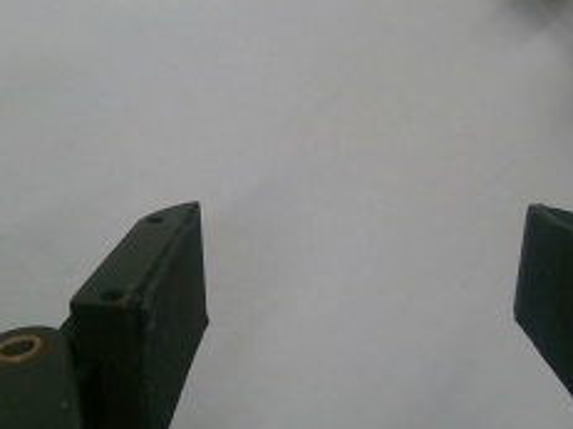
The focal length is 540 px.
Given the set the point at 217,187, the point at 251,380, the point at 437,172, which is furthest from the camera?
the point at 437,172

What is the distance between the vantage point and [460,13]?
297mm

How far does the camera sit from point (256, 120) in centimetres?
20.6

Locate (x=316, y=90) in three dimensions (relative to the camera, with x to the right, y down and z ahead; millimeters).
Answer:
(13, -51, 226)

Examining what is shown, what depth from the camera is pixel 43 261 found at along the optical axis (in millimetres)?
152

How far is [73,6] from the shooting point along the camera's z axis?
0.658ft

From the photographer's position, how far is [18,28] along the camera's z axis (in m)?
0.187

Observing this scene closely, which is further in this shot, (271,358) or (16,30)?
(16,30)

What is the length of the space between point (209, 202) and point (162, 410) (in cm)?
10.8

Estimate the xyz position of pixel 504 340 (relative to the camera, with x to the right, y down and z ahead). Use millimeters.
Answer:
(82, 48, 197)

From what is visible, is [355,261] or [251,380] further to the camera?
[355,261]

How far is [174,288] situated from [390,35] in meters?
0.214

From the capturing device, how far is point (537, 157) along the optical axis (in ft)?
0.854

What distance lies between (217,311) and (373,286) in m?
0.057

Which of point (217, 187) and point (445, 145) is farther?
point (445, 145)

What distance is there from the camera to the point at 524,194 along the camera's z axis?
9.60 inches

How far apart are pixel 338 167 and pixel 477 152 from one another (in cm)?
7.7

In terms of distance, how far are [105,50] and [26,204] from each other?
0.223 ft

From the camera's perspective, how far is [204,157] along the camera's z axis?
189mm

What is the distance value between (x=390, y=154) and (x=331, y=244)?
5.5 centimetres

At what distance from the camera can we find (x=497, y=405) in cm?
18.2

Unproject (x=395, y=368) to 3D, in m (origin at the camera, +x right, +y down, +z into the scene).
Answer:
(0.036, 0.051, 0.175)

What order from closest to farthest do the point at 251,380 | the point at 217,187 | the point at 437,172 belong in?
the point at 251,380, the point at 217,187, the point at 437,172
